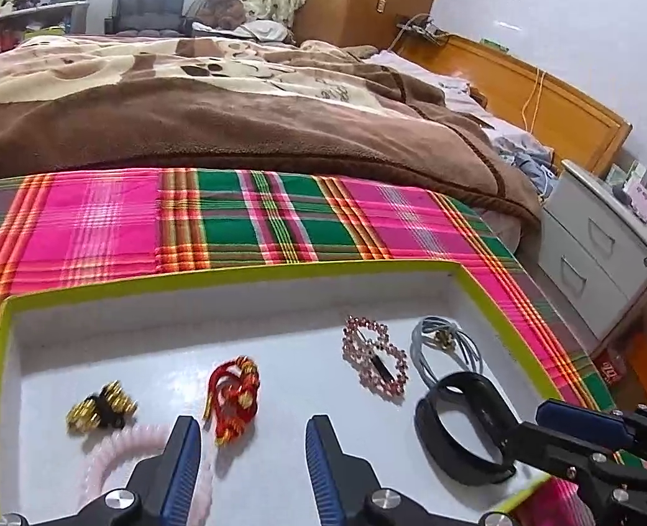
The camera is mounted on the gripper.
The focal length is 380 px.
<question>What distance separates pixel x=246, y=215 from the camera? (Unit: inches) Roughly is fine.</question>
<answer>Pixel x=246, y=215 lies at roughly 11 inches from the camera.</answer>
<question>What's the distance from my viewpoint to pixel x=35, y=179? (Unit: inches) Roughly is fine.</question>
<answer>Along the camera's viewing axis, pixel x=35, y=179 is 10 inches out.</answer>
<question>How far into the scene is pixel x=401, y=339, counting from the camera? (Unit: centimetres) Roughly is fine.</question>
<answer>Pixel x=401, y=339 lies at roughly 23 centimetres from the camera.</answer>
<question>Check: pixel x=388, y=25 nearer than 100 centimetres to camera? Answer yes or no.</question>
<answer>No.</answer>
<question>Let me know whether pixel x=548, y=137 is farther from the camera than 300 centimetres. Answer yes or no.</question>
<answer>No.</answer>
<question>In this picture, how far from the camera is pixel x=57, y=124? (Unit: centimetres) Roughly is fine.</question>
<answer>The z-distance from the camera to pixel x=57, y=124 is 49 centimetres.</answer>
